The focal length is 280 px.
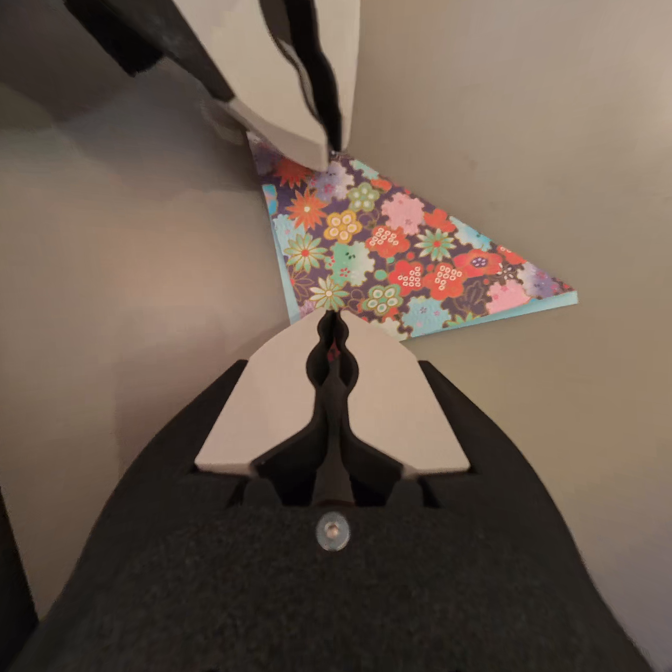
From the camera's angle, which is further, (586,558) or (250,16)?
(586,558)

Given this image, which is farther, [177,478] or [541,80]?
[541,80]

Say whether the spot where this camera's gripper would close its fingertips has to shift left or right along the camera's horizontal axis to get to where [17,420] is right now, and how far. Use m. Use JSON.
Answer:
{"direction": "left", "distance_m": 0.149}

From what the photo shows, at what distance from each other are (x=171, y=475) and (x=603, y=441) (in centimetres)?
19.7

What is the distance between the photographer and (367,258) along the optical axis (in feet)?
0.497

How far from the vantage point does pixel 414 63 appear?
0.166 metres

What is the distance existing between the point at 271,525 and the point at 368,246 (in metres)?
0.134

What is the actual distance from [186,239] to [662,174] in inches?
10.87

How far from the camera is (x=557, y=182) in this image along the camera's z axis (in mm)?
163

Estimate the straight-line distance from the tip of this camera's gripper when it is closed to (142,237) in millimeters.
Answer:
107

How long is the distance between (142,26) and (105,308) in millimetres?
115

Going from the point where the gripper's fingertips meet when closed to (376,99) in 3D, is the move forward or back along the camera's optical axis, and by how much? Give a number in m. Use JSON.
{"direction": "forward", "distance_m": 0.020}

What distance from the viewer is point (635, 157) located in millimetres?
167

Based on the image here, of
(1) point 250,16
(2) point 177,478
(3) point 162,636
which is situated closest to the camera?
(3) point 162,636

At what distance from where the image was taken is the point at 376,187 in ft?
0.512

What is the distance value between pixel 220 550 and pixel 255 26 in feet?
0.446

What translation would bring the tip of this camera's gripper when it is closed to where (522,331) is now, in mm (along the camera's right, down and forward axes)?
(101, 9, 9)

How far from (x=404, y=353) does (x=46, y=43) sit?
252mm

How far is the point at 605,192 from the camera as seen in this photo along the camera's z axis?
6.44 inches

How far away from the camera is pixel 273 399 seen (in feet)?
0.260

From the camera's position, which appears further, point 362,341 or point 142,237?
point 142,237

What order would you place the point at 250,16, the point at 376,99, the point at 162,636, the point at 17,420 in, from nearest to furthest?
the point at 162,636 → the point at 250,16 → the point at 17,420 → the point at 376,99

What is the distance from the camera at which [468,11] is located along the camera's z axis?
17.2 centimetres

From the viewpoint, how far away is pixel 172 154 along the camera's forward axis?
15.2cm

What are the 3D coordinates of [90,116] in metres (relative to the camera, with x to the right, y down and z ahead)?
(-0.132, -0.117, 0.151)

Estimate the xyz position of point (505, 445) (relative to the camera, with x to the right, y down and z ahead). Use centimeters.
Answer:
(4.1, 2.7, 6.8)

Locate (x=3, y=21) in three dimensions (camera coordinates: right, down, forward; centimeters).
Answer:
(-18.1, -17.1, 15.4)
